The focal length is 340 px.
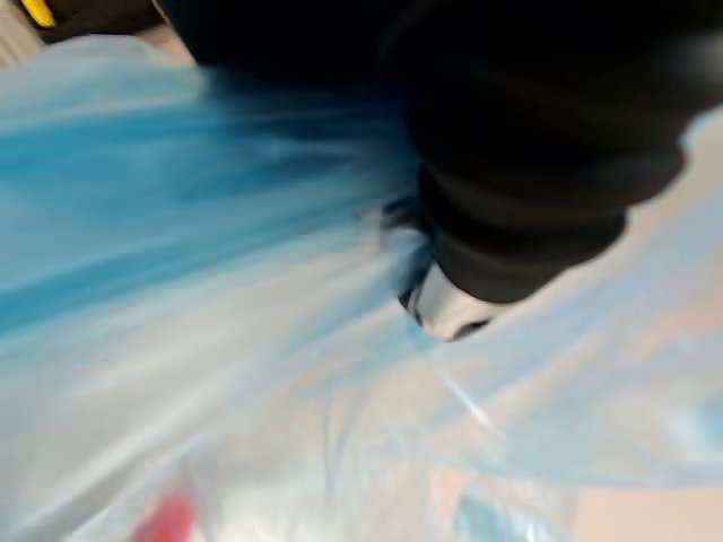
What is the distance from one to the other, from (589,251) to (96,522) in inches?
7.40

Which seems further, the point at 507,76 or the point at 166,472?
the point at 166,472

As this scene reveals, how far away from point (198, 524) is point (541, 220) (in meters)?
0.166

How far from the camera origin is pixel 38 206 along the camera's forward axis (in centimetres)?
11.6

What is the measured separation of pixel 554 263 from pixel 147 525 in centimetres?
17.0

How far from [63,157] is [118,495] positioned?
12.8 centimetres

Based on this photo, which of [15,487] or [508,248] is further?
[15,487]

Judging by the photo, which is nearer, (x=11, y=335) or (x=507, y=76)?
(x=507, y=76)

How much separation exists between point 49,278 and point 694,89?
0.171 m

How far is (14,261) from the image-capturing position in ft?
0.366

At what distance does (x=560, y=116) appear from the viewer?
50mm

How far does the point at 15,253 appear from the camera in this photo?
0.112 metres

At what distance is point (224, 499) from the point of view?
0.144 metres

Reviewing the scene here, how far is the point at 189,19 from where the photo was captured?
0.086 metres

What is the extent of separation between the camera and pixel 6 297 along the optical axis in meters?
0.112

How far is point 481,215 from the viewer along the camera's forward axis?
73 millimetres

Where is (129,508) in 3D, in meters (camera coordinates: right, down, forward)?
(-0.094, 0.089, 0.131)

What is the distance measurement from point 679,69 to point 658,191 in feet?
0.194

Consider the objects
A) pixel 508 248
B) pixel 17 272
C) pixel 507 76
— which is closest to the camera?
pixel 507 76

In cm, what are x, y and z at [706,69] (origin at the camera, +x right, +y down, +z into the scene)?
(4.5, -2.8, 4.5)

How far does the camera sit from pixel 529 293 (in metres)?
0.096

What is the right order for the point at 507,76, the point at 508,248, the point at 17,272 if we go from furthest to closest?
the point at 17,272 > the point at 508,248 > the point at 507,76

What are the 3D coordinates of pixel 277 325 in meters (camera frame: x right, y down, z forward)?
(-0.040, 0.019, 0.145)
